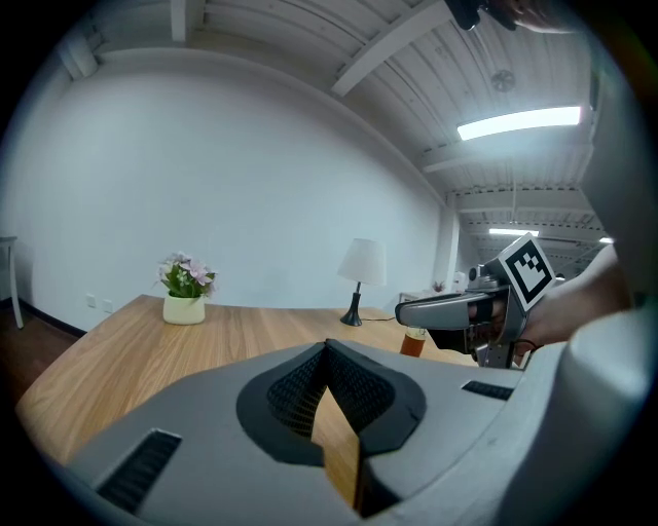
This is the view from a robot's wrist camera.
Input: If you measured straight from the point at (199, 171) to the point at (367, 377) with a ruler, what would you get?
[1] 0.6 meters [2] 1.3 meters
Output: [2]
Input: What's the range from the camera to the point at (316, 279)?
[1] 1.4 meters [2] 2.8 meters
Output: [1]
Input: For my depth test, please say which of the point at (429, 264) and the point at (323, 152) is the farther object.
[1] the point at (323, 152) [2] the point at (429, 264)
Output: [2]
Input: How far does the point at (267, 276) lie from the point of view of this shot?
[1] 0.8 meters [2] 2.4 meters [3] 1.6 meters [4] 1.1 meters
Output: [4]
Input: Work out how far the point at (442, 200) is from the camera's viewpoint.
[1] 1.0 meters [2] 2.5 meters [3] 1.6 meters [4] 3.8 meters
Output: [2]
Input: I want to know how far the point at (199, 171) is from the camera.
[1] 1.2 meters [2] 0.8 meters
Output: [2]
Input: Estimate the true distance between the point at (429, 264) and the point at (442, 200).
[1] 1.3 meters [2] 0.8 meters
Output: [1]
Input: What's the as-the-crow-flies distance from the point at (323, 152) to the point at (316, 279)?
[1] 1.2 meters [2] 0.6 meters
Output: [1]
